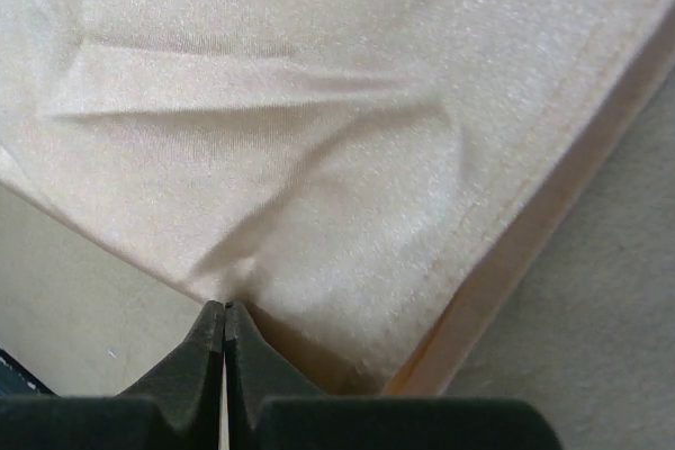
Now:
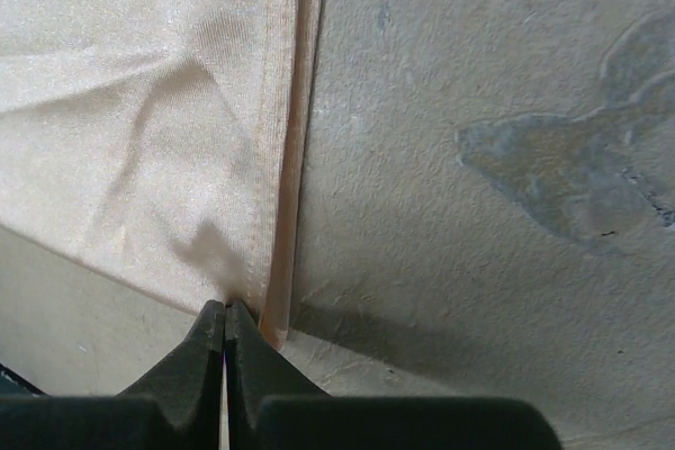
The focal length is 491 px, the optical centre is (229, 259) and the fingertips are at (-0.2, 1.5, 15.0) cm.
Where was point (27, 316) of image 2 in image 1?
[50, 308]
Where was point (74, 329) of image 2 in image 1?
[109, 333]
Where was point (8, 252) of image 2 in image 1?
[50, 241]
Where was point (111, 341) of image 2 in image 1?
[153, 355]
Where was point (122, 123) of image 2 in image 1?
[290, 150]
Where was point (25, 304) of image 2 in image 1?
[52, 296]
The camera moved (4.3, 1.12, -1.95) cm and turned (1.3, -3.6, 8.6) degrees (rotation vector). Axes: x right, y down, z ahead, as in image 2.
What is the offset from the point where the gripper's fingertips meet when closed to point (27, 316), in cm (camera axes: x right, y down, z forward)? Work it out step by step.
Match in image 1: (50, 308)
Lens distortion: small
Corrected for the turn = (50, 308) rotated by (-1.3, 3.6, -8.6) degrees = (94, 342)
Parallax in x = 94 - 27 = 67 px
Pixels from centre = 94 - 229 = -135 px
Depth = (focal length * move right - pixels from centre * move ahead) / parallax = (491 * 4.3 - (-135) * (-1.95)) / 67 = (2111.3 - 263.25) / 67 = 1848.05 / 67 = 27.6 cm
Right of the camera: about -11.5 cm
Down from the camera: about 3.3 cm
From the fingertips = (right, down, depth) - fingertips = (-11.5, 3.3, 27.6) - (-0.2, 1.5, 15.0) = (-11.3, 1.8, 12.6) cm
Between the fingers? no
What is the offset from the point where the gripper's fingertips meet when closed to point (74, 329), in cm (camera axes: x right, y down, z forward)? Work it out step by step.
Match in image 1: (109, 333)
Lens distortion: small
Corrected for the turn = (109, 333) rotated by (-1.3, 3.6, -8.6) degrees = (154, 358)
Parallax in x = 154 - 74 = 80 px
Pixels from centre = 154 - 229 = -75 px
Depth = (focal length * move right - pixels from centre * move ahead) / parallax = (491 * 4.3 - (-75) * (-1.95)) / 80 = (2111.3 - 146.25) / 80 = 1965.05 / 80 = 24.6 cm
Right of the camera = (x - centre x) * depth / focal length = (74 - 229) * 24.6 / 491 = -7.8 cm
Down from the camera = (y - centre y) * depth / focal length = (329 - 259) * 24.6 / 491 = 3.5 cm
From the fingertips = (right, down, depth) - fingertips = (-7.8, 3.5, 24.6) - (-0.2, 1.5, 15.0) = (-7.6, 2.0, 9.6) cm
Between the fingers? no
